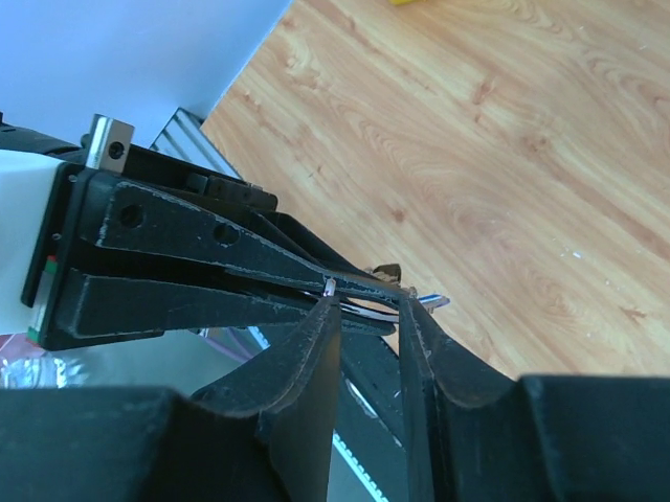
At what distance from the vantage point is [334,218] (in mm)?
573

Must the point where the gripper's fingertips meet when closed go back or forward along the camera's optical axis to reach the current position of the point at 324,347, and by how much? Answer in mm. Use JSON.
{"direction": "back", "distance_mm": 45}

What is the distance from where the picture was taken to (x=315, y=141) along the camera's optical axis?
0.601 metres

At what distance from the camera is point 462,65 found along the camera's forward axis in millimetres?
514

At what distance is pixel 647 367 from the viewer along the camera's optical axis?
39.4cm

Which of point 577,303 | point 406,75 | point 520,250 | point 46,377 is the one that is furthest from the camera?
point 46,377

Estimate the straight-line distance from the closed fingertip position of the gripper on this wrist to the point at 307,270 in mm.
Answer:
34

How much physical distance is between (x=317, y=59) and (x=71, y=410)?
0.641 metres

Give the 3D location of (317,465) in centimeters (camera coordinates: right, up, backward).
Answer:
(-0.3, -4.5, -9.5)

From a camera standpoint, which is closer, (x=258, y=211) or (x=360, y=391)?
(x=258, y=211)

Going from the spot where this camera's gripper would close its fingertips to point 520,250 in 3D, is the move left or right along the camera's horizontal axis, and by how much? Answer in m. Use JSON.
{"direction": "right", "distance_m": 0.191}

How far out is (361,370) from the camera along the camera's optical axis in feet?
1.729

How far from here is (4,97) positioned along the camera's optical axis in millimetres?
571

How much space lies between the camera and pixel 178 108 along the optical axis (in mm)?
724

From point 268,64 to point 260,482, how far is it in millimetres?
673

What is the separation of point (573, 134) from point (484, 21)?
174 mm

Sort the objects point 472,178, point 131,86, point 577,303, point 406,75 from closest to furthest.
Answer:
point 577,303 < point 472,178 < point 406,75 < point 131,86

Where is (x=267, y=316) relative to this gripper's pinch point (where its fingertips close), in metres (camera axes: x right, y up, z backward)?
(-0.032, -0.009, -0.030)

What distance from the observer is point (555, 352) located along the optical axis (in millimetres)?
433

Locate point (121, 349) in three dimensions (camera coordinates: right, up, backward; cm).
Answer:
(-33.2, -15.5, -72.8)

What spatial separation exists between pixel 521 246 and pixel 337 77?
326 mm

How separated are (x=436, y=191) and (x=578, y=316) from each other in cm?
20.1

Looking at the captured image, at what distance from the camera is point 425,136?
526mm

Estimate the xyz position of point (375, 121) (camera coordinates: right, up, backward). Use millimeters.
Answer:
(51, 162, -561)

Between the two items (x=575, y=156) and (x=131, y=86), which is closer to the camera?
(x=575, y=156)

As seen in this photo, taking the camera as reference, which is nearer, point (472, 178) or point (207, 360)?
point (472, 178)

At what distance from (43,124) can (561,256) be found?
26.21 inches
